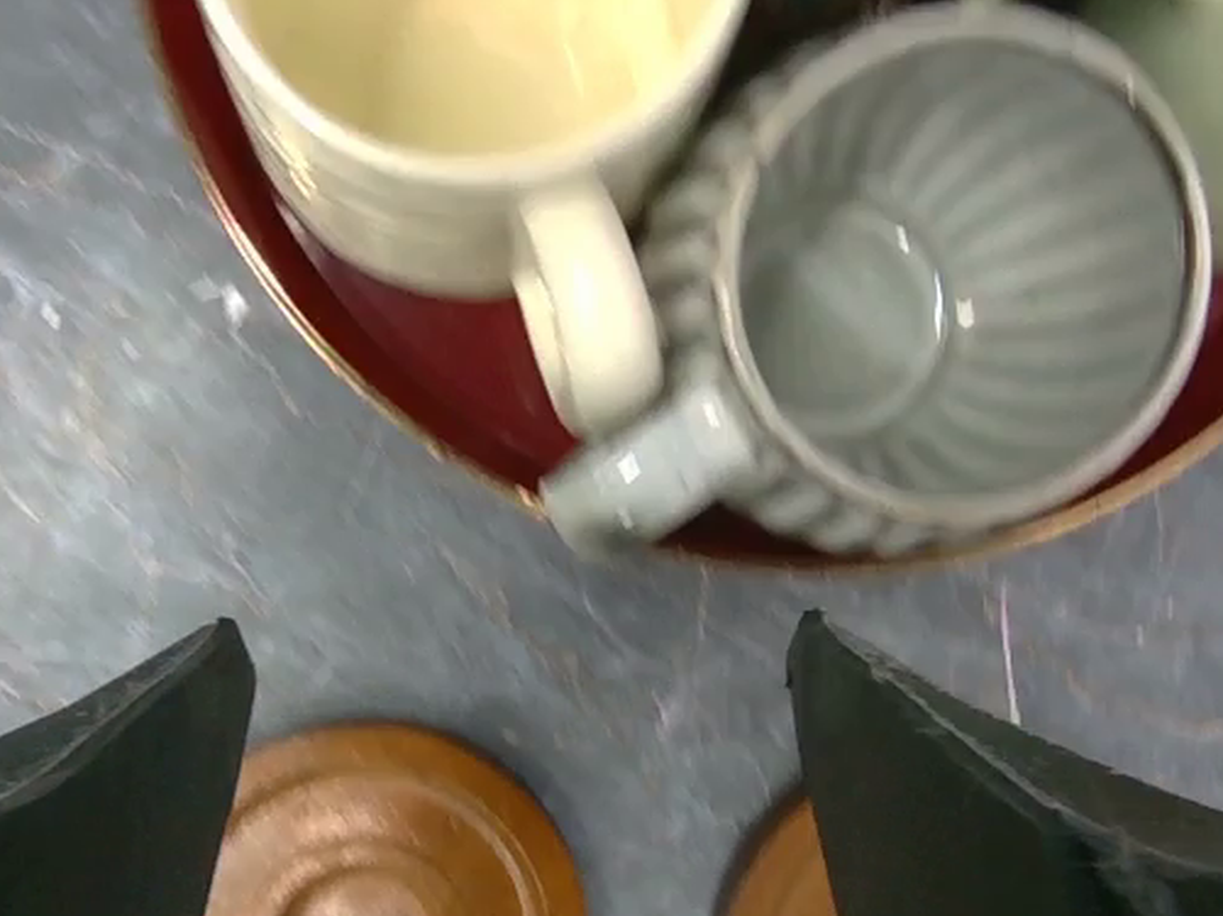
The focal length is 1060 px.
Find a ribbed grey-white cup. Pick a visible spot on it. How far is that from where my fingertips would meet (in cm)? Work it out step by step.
Where the fingertips would meet: pixel (518, 645), depth ≈ 15.0 cm
Ribbed grey-white cup: pixel (926, 240), depth ≈ 24.5 cm
Forward = object depth - fingertip depth = 24.5 - 15.0 = 9.5 cm
Right of the fingertips ≈ 9.4 cm
Down from the fingertips ≈ -8.3 cm
Distance = √(forward² + right² + down²) = √(9.5² + 9.4² + (-8.3)²) = 15.7 cm
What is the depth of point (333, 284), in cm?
24.3
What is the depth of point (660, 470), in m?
0.185
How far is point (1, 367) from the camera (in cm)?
24.5
